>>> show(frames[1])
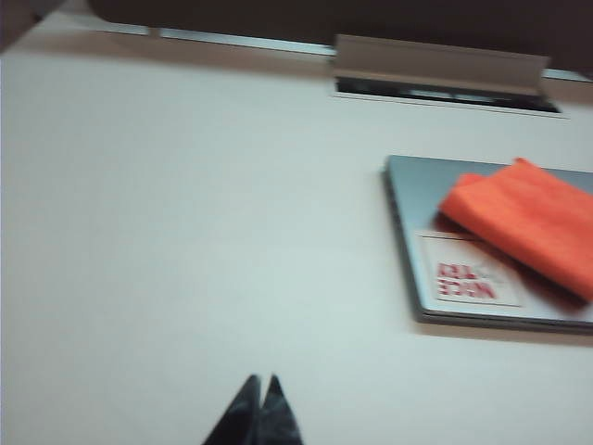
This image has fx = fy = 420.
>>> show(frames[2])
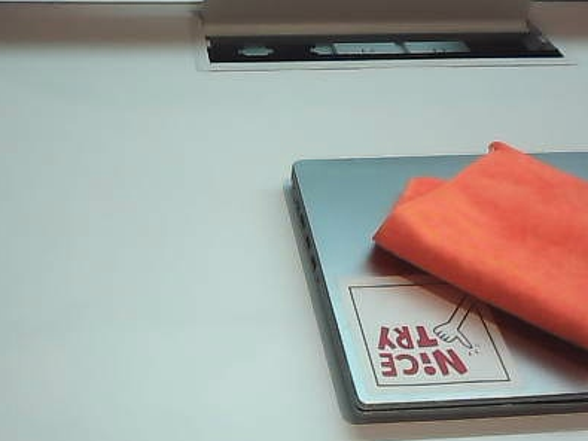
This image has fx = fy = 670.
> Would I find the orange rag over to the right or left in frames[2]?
Right
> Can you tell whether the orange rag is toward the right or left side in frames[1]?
Right
